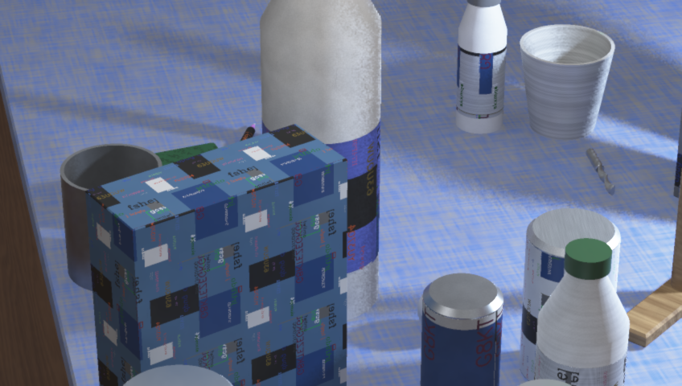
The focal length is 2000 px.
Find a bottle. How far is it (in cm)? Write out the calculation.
Location: (583, 322)
Endpoints: (541, 309), (626, 314)
Span in pixels = √((626 − 541)² + (314 − 309)²) = 85 px
Actual span ≈ 5.5 cm
Depth = focal length × actual span / span in pixels = 2000 × 5.5 / 85 = 129.4 cm
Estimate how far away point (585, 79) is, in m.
1.738
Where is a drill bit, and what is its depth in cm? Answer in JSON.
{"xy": [600, 170], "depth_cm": 171.6}
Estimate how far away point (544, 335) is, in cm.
129.2
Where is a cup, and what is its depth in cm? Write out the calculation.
Location: (564, 78)
Endpoints: (566, 24), (566, 139)
Span in pixels = 139 − 24 = 115 px
Actual span ≈ 10.7 cm
Depth = focal length × actual span / span in pixels = 2000 × 10.7 / 115 = 186.1 cm
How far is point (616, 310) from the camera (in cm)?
128.5
